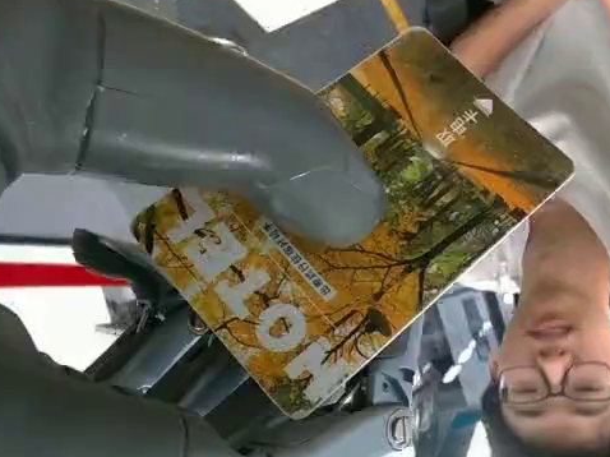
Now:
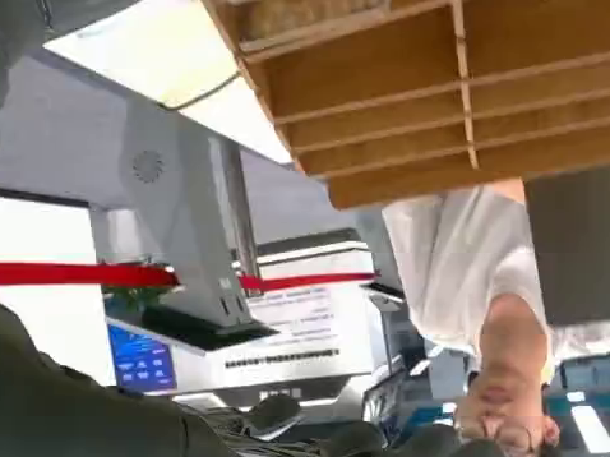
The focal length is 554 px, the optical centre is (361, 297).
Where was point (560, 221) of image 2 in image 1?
out of view
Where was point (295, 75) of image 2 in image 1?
out of view
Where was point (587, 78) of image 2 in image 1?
out of view
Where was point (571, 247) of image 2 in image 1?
out of view
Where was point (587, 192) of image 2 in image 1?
out of view
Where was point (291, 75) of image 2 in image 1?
out of view
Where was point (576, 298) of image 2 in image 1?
out of view
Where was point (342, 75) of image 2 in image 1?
out of view
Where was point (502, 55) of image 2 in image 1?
out of view
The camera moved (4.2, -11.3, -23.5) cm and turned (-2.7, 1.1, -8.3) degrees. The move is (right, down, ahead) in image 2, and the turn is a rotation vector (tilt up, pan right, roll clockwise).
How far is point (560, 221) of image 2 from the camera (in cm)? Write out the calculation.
Match in image 1: out of view, so can't triangulate
Depth ≈ 39.5 cm
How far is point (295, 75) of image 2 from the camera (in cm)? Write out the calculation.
Match in image 1: out of view, so can't triangulate
Depth ≈ 29.9 cm
